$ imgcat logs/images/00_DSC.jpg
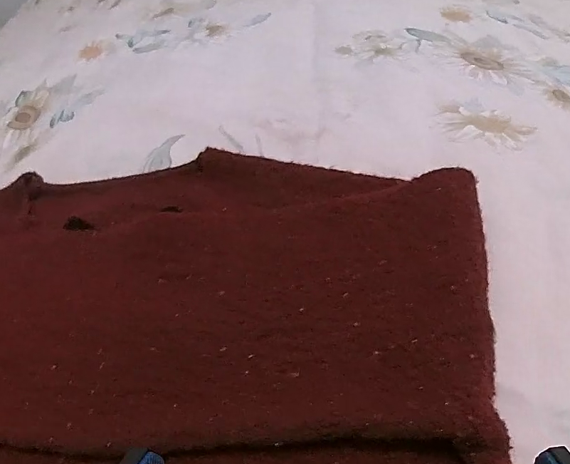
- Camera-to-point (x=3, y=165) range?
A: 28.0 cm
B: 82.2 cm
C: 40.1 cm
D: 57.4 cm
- C
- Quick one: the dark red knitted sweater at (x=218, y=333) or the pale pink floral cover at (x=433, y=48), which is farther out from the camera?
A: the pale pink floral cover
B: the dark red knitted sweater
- A
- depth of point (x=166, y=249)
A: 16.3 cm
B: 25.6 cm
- B
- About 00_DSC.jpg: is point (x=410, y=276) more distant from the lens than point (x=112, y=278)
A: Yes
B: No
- B
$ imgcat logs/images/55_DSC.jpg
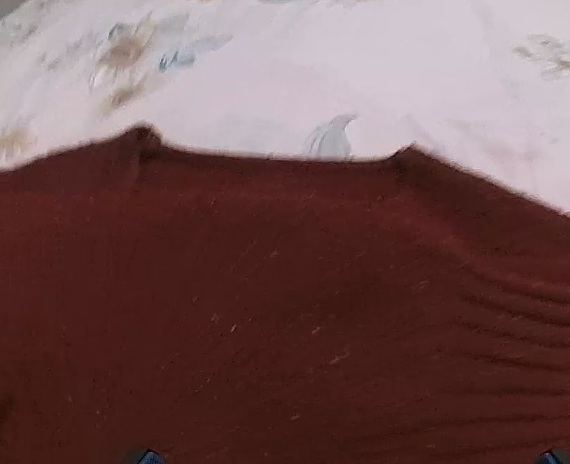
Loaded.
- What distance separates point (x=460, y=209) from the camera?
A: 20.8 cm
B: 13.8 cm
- A
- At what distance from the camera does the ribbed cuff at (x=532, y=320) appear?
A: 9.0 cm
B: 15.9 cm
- B
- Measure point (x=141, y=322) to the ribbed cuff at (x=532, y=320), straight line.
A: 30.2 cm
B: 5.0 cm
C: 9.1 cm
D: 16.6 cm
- D
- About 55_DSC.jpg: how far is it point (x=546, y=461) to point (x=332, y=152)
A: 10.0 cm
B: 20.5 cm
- B
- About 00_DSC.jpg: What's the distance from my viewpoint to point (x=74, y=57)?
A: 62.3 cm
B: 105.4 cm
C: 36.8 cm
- A
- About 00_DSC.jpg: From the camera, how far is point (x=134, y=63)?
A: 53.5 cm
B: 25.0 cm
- A
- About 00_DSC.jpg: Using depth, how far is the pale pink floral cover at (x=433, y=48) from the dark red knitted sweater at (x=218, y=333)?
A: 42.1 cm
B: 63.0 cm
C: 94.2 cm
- A
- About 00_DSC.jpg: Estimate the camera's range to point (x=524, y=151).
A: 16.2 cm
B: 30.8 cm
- B
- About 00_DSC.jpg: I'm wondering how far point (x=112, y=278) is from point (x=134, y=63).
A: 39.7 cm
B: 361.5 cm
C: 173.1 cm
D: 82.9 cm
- A
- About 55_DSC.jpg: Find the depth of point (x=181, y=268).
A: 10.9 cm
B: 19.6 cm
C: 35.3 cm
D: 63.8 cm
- B
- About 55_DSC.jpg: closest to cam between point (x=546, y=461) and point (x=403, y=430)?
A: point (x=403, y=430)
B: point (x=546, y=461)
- B
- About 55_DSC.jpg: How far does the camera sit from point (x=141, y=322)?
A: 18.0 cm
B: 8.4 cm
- A
